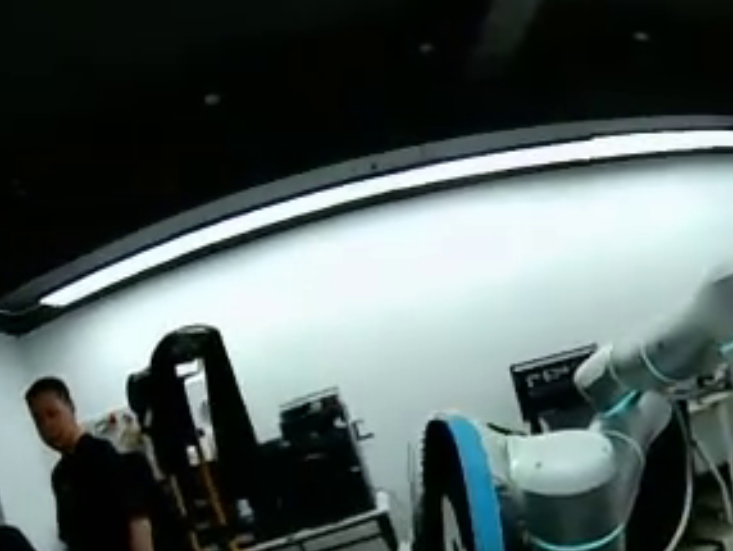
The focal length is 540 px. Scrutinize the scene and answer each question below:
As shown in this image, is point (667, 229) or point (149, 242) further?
point (667, 229)

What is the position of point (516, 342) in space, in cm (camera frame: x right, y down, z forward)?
(92.3, 40.5, 323.7)

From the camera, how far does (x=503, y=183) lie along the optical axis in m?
3.48

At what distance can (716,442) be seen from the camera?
2.87m

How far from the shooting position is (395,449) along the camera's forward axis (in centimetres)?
312.6

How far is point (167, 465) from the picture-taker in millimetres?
2430

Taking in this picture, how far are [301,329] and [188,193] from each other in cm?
111.0

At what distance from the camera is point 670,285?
10.762 feet

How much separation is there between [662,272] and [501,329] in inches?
48.17

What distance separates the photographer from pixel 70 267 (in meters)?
3.02

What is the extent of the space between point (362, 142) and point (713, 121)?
240.8 centimetres

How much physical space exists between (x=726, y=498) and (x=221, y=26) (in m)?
3.98

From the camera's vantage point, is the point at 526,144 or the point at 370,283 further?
the point at 370,283

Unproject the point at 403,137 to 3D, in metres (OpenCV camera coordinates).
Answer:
(0.189, -0.841, 3.217)

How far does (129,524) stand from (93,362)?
6.539 ft

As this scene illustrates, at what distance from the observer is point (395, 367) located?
323.1cm

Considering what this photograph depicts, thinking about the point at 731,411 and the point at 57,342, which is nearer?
the point at 731,411

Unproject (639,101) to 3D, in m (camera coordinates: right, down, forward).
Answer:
(1.733, -1.286, 3.240)

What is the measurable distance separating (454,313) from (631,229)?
136.6cm

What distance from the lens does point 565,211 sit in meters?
3.42

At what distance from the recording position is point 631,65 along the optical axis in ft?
10.75
